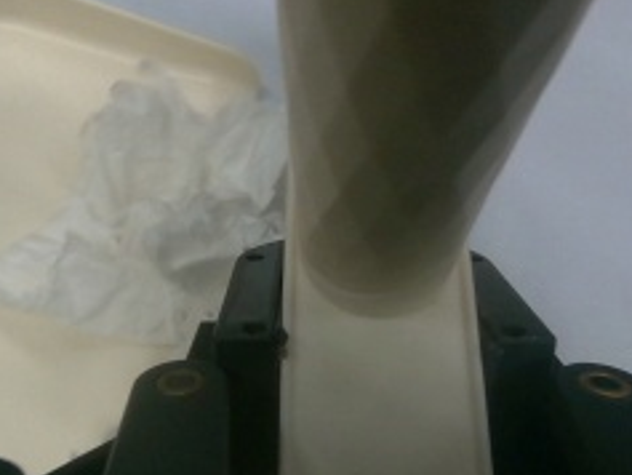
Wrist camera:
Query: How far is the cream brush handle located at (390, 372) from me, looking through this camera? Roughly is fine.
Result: It's about 8 cm away.
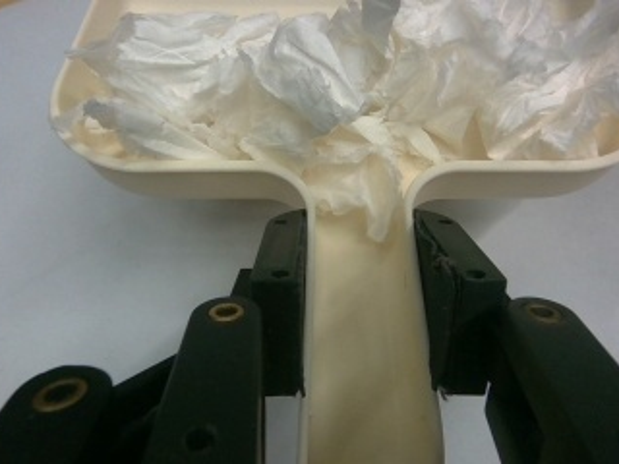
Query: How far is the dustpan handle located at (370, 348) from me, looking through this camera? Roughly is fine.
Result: It's about 9 cm away.
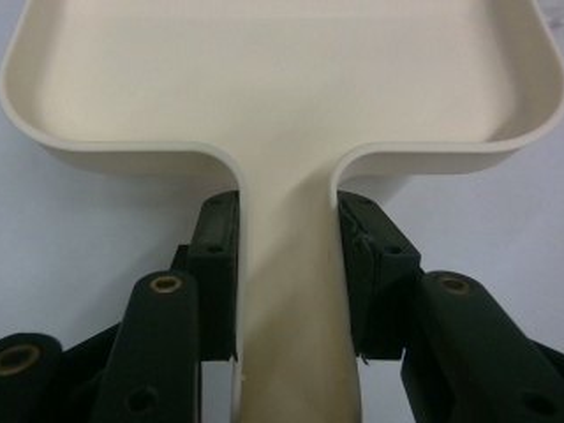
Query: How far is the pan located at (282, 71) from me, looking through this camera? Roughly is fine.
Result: It's about 13 cm away.
